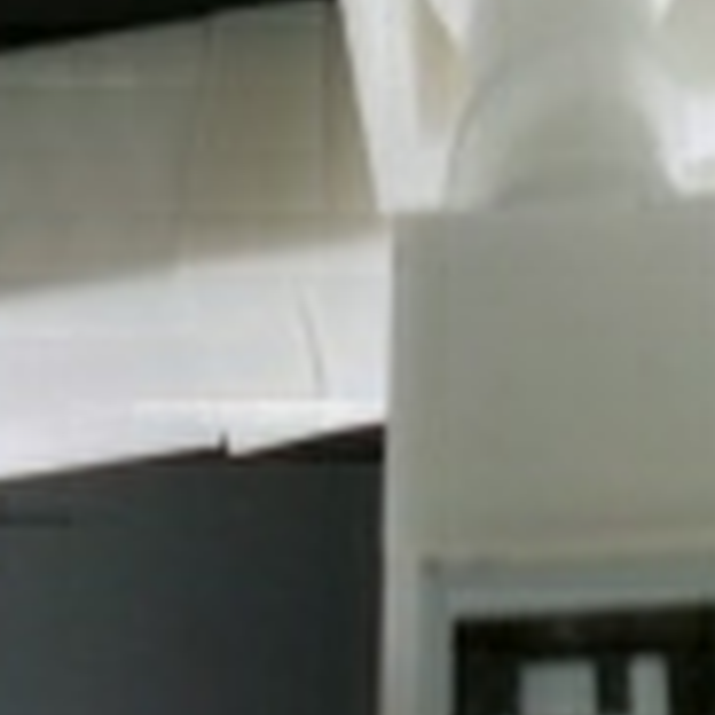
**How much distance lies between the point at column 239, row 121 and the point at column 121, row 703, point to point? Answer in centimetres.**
11.7

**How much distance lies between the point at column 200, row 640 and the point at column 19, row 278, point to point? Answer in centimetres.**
9.4

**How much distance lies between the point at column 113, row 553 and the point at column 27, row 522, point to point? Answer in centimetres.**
1.6

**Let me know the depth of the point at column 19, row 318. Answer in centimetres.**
17.8

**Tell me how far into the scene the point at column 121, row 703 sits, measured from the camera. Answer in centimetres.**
27.4

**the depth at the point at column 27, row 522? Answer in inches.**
9.9

